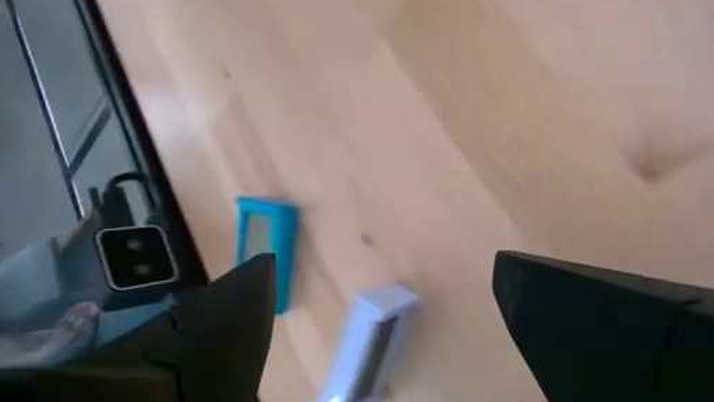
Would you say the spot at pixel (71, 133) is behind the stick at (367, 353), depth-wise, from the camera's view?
yes
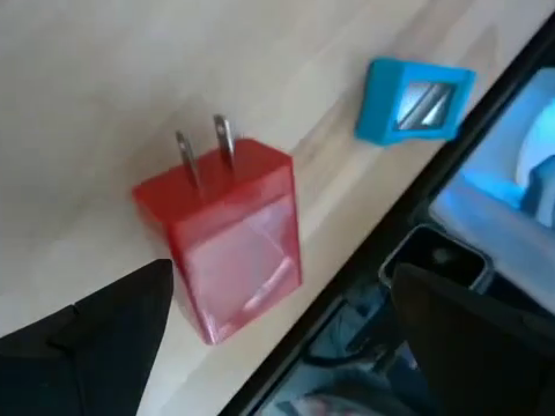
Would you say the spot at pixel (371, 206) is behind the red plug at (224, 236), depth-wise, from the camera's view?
yes
